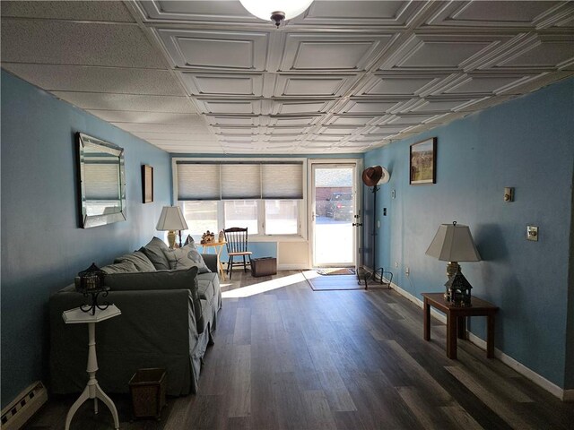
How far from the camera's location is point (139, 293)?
2814 millimetres

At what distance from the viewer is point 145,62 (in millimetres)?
2193

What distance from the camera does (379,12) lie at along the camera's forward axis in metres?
1.66

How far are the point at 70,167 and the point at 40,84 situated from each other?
2.53 feet

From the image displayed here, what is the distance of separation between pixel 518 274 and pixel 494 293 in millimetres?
397

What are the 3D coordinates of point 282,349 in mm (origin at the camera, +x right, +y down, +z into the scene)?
(-49, 1339, 3713)

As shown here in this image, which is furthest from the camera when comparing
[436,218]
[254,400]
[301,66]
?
[436,218]

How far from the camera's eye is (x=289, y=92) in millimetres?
2877

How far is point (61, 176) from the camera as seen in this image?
119 inches

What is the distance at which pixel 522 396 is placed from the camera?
2.83 m

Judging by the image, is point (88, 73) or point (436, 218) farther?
point (436, 218)

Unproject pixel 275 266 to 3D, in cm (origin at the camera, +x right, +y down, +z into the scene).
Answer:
(-22, 99, 720)

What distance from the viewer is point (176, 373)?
9.33 feet

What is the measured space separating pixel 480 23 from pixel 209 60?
4.70ft

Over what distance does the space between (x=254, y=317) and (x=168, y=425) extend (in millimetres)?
2214

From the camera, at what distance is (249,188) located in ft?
24.5

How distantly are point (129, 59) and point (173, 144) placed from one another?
3.86 meters

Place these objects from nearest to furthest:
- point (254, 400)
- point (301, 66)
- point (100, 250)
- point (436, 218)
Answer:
point (301, 66) < point (254, 400) < point (100, 250) < point (436, 218)

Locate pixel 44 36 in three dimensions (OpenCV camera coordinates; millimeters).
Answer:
(-1180, -871, 1821)

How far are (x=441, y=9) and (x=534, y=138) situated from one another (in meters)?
1.94

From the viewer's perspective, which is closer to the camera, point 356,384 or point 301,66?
point 301,66

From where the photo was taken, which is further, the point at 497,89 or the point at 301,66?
the point at 497,89

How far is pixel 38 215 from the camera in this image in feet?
8.80
